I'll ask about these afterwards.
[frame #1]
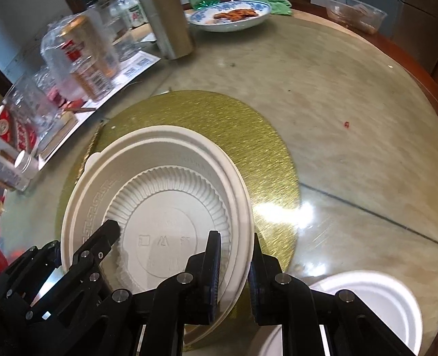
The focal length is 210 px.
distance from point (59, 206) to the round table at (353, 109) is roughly 457 millimetres
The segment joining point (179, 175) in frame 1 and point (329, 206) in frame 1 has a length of 153 millimetres.
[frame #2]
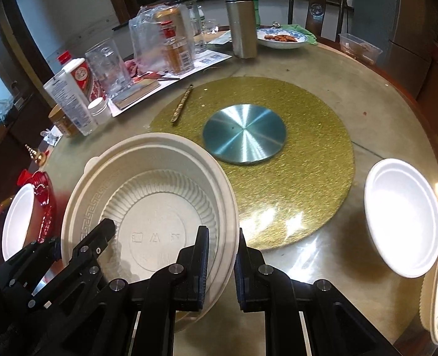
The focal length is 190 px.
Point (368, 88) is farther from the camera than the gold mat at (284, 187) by 121 millimetres.
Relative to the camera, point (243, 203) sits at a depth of 216 millimetres.
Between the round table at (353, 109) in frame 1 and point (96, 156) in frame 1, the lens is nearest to point (96, 156) in frame 1.
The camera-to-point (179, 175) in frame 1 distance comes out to 162 millimetres.
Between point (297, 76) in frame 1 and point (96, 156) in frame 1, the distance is 294 millimetres.
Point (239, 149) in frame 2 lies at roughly 253 millimetres from the camera.
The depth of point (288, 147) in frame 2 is 247 millimetres.
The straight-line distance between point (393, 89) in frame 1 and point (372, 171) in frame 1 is 191 millimetres.
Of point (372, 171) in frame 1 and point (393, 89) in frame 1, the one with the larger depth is point (393, 89) in frame 1.
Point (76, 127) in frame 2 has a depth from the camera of 342 millimetres.
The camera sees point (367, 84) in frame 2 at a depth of 350 millimetres.
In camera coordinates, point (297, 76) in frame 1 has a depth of 286 millimetres.
